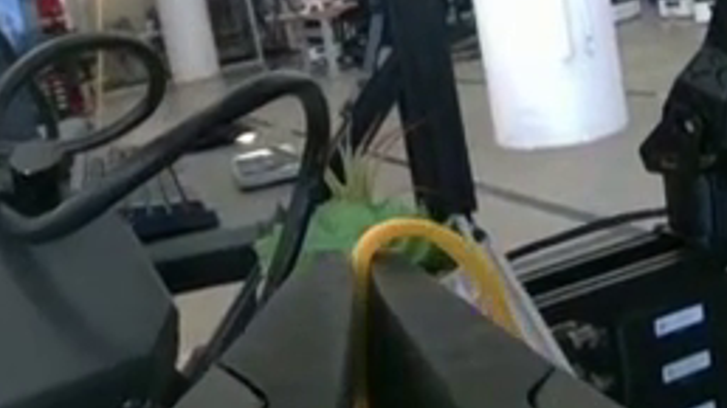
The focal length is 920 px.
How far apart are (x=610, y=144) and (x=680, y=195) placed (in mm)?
3335

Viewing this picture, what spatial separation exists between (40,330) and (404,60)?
1.493 ft

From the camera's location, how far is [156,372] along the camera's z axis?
0.22 m

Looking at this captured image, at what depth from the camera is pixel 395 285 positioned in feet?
0.32

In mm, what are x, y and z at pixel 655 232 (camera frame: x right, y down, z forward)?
(250, 23, 822)

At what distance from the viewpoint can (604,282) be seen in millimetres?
731

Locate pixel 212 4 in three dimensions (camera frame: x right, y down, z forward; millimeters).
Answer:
(-834, -1099, 4895)

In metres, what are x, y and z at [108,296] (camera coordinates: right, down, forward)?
(-0.062, 0.022, 0.218)

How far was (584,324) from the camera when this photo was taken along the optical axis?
72.9 centimetres

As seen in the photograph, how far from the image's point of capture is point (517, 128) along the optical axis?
13.576 ft

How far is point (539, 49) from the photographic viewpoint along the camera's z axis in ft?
13.12

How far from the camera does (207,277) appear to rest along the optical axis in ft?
2.89

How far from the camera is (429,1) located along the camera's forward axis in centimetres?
63.2

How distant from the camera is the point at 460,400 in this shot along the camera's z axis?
2.82 inches
